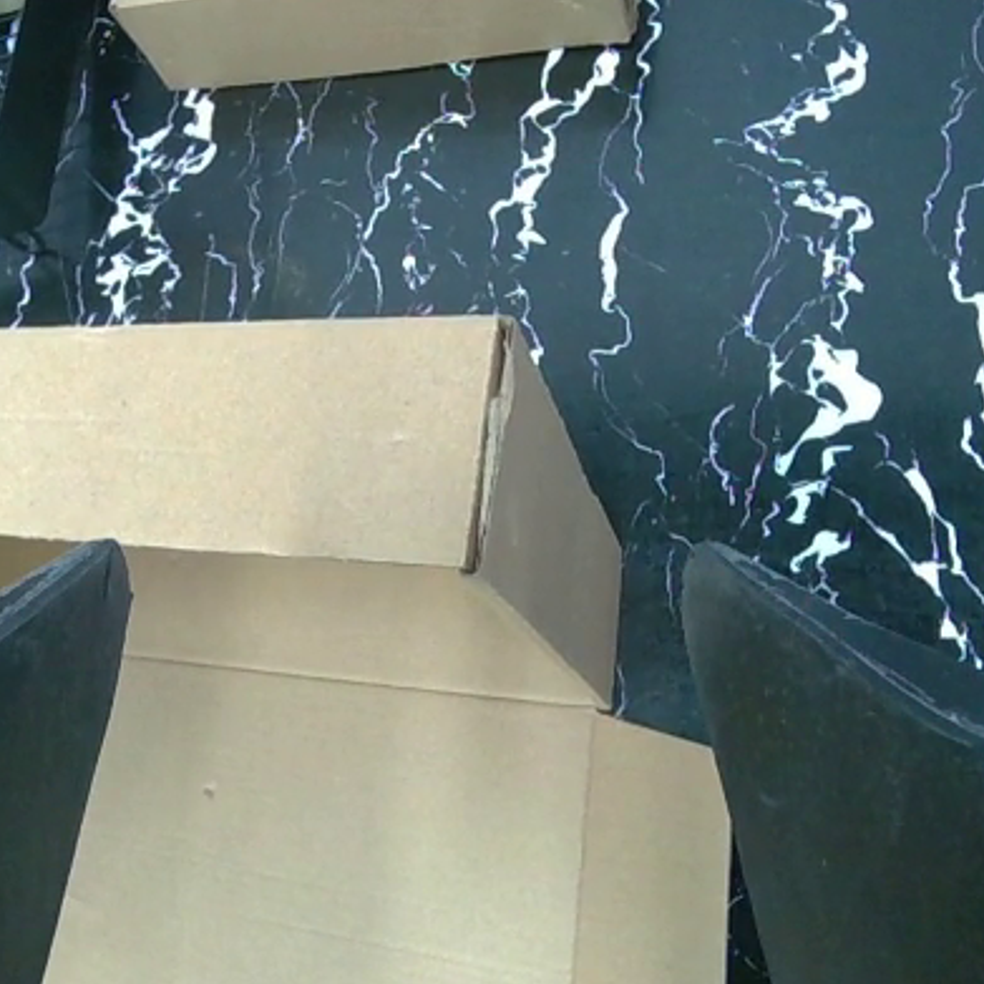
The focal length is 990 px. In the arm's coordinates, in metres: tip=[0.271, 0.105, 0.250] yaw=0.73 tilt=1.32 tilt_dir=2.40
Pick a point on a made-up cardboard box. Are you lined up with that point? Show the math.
Made-up cardboard box: at (371, 814)
Going straight down, the gripper lands at: (633, 747)
Error right in the picture ≈ -0.099 m
Error up in the picture ≈ -0.020 m
Picture right, in the arm's axes = (cos(yaw), sin(yaw)) = (cos(0.73), sin(0.73)) = (0.745, 0.667)
Picture up, in the arm's axes = (-sin(yaw), cos(yaw)) = (-0.667, 0.745)
Move = error right · picture right + error up · picture up = -0.099 · (0.745, 0.667) + (-0.020) · (-0.667, 0.745) = (-0.060, -0.081) m
New position = tip + move = (0.271, 0.105) + (-0.060, -0.081) = (0.211, 0.024) m
Distance to move = √((-0.060)² + (-0.081)²) = 0.101 m
Lined up (within 0.02 m)? 0.101 ≥ 0.02, so no
